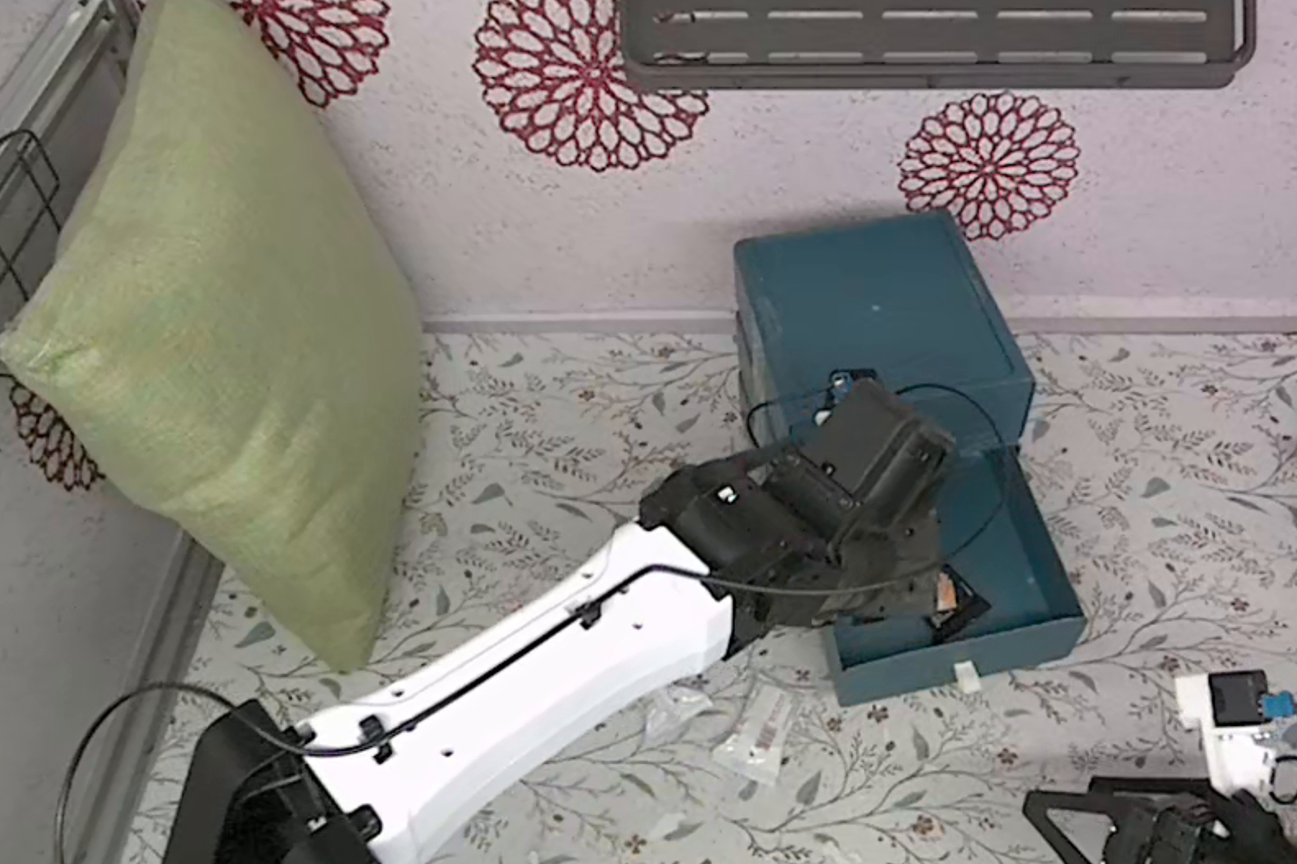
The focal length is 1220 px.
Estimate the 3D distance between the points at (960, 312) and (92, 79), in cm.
69.1
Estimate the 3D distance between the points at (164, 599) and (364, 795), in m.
0.766
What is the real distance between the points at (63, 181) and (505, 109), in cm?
36.2
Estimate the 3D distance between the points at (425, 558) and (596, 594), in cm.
59.0
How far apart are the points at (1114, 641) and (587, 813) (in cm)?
44.8
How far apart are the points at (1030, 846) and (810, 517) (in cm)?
43.4
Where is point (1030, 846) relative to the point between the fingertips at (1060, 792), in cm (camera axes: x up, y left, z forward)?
-7.8, -0.9, 13.4
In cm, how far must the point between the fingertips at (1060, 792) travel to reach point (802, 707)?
25.1
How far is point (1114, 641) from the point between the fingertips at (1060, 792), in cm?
26.9
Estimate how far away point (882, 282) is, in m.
0.962
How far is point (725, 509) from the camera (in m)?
0.565
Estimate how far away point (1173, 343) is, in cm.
123.9
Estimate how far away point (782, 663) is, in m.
0.998
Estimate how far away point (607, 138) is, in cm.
112.4
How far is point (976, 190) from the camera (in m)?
1.179
